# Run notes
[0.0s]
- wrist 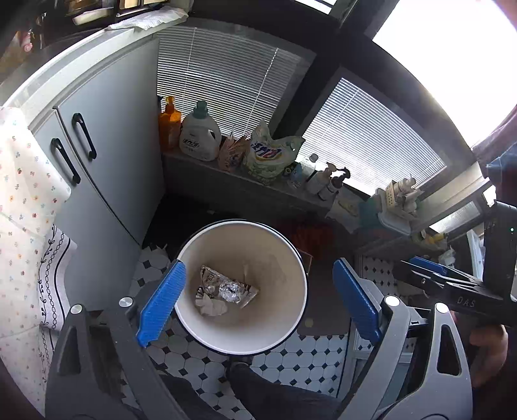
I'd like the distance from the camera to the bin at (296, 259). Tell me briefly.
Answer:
Close to 355 mm.
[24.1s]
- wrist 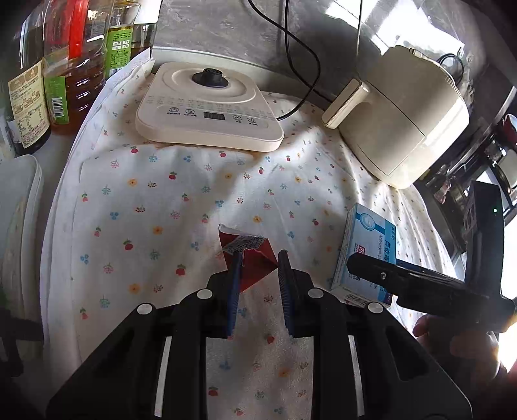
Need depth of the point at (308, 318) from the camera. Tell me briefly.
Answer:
Around 68 mm.
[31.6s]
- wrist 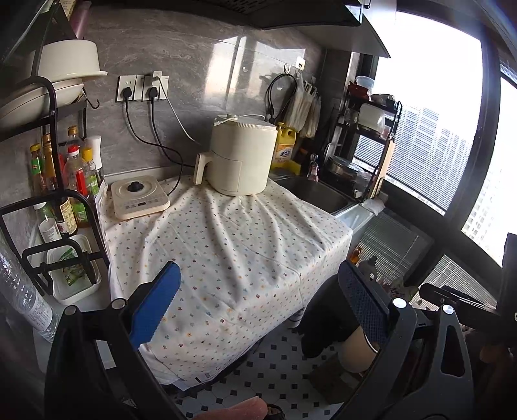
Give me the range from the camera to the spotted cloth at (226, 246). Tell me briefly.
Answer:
Roughly 460 mm.
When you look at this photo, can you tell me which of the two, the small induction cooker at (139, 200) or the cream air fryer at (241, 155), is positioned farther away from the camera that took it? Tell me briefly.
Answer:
The cream air fryer is farther.
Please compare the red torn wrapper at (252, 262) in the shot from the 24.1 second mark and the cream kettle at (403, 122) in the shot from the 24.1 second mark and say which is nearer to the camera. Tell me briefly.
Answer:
The red torn wrapper is closer.
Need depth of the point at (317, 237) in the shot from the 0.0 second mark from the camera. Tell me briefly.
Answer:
About 976 mm.
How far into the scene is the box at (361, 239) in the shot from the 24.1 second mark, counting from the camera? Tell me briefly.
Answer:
Somewhere near 176 mm.
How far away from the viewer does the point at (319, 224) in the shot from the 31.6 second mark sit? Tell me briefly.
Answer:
The depth is 627 mm.
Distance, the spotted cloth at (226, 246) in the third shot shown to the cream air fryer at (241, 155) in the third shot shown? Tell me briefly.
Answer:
Approximately 293 mm.
